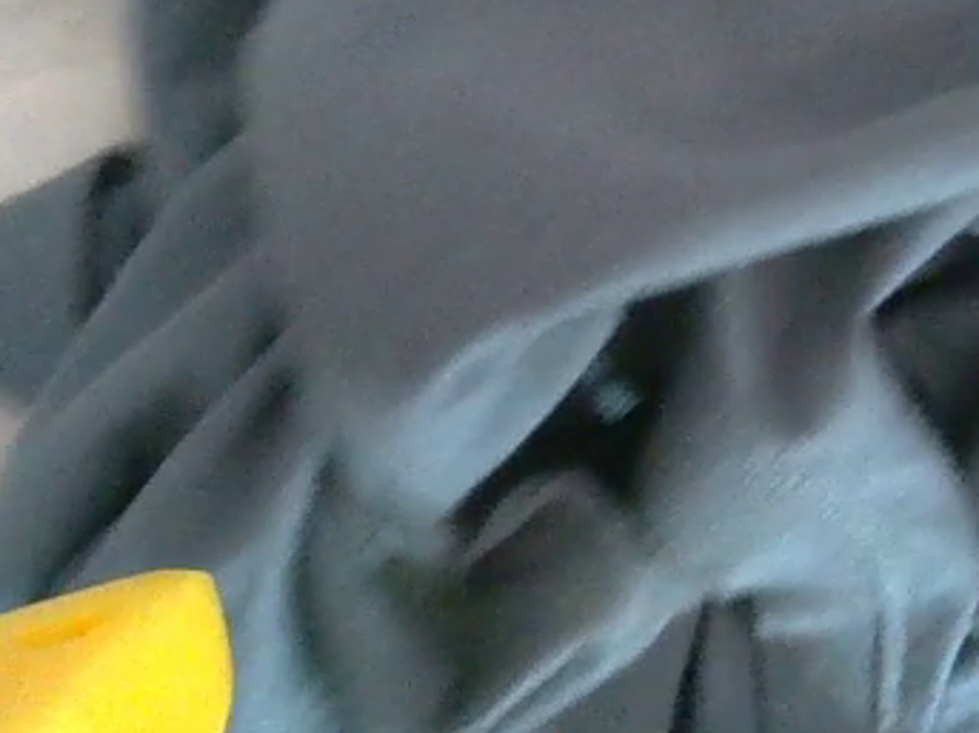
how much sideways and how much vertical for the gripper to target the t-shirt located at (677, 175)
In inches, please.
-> 0.2 inches right / 0.4 inches up
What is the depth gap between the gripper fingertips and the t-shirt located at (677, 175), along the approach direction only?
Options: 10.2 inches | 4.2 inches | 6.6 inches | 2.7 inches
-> 2.7 inches
